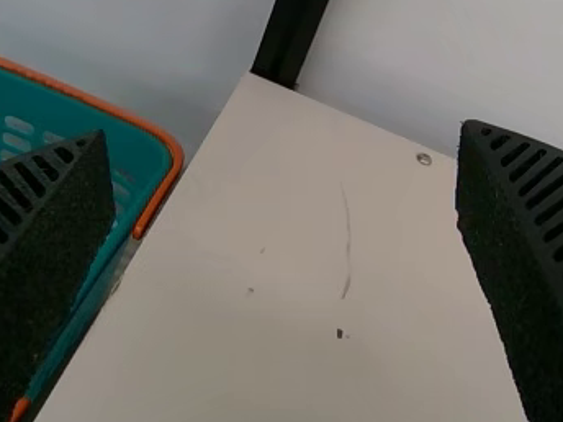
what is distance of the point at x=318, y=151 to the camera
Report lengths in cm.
49.0 centimetres.

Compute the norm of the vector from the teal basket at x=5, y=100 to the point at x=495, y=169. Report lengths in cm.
48.5 centimetres.

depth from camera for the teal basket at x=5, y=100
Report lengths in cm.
51.3 centimetres.

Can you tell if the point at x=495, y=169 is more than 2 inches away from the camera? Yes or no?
Yes.

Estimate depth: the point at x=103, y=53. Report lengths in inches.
24.6 inches.

